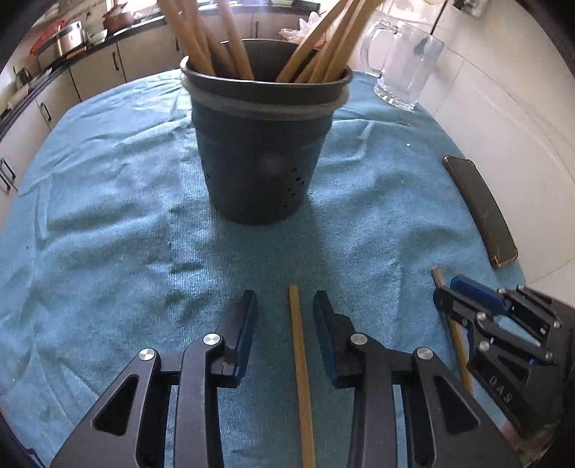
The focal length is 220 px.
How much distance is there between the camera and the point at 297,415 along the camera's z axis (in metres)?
0.100

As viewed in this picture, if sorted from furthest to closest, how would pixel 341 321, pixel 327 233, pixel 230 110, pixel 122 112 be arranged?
1. pixel 122 112
2. pixel 327 233
3. pixel 341 321
4. pixel 230 110

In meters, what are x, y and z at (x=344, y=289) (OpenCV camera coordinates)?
(0.039, 0.032, 0.140)

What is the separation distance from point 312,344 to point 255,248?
71 millimetres

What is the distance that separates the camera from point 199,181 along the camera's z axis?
16.2cm

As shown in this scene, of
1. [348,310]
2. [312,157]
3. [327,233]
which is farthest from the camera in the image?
[327,233]

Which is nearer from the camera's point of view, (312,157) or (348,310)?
(312,157)

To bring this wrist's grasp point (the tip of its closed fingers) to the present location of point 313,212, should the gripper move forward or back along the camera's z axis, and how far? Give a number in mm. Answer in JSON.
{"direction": "forward", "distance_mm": 32}

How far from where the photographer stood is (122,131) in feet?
0.610

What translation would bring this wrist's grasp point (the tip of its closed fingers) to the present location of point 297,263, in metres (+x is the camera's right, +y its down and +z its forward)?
(0.007, -0.019, 0.013)

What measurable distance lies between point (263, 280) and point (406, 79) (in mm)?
364

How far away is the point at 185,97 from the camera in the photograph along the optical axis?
0.222m

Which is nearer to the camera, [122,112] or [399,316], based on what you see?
[399,316]

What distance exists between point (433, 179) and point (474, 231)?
79 mm

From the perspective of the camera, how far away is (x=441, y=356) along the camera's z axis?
12.2 centimetres

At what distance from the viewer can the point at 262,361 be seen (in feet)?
0.372

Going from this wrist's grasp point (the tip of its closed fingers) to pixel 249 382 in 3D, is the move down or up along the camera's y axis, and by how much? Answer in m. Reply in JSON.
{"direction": "down", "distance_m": 0.046}

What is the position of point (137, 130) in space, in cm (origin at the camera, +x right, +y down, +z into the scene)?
(-17.0, -12.5, 18.7)

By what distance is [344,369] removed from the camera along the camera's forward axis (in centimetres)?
6.6

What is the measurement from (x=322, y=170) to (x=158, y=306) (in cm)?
16.4

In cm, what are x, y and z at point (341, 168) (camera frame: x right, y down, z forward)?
(5.0, -6.4, 18.8)

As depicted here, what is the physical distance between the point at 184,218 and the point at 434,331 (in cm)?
20.6

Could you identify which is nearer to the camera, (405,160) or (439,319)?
(439,319)

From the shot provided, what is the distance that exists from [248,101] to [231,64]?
51 mm

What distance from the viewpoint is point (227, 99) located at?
6.7cm

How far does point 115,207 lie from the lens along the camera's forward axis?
0.142 m

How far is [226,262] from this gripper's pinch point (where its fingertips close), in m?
0.043
